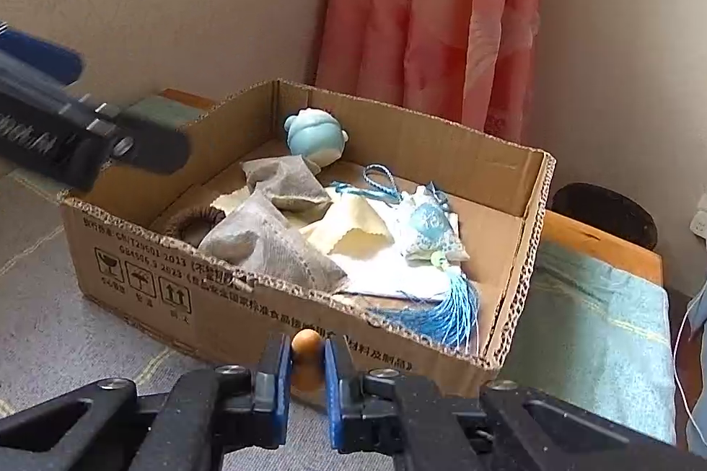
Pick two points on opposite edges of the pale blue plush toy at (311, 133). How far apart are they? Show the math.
True size ≈ 5.4 cm
Endpoints: (286, 119), (342, 151)
Size in pixels = √((342 − 286)² + (151 − 119)²) = 64 px
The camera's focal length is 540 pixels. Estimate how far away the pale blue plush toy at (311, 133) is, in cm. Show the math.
Distance from the camera = focal length × true size / size in pixels = 540 × 5.4 / 64 = 45.6 cm
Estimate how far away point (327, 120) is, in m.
0.43
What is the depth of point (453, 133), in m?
0.42
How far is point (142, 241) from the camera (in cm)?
26.6
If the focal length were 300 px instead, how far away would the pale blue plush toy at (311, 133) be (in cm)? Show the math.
Distance from the camera = focal length × true size / size in pixels = 300 × 5.4 / 64 = 25.3 cm
